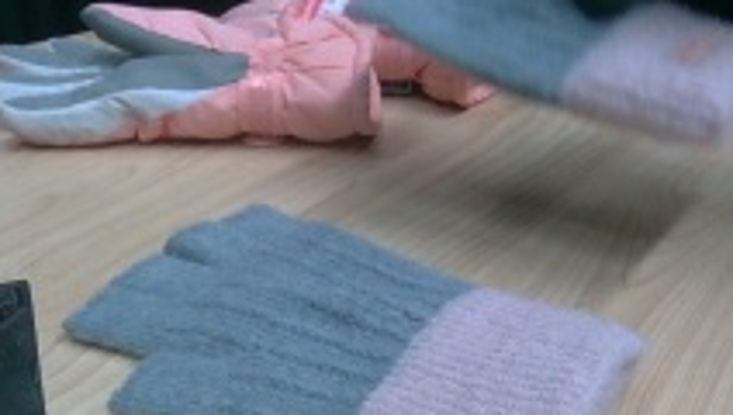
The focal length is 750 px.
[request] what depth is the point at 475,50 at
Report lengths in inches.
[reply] 11
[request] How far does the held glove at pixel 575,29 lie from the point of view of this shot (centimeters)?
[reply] 27
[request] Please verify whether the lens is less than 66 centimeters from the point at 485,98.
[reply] yep
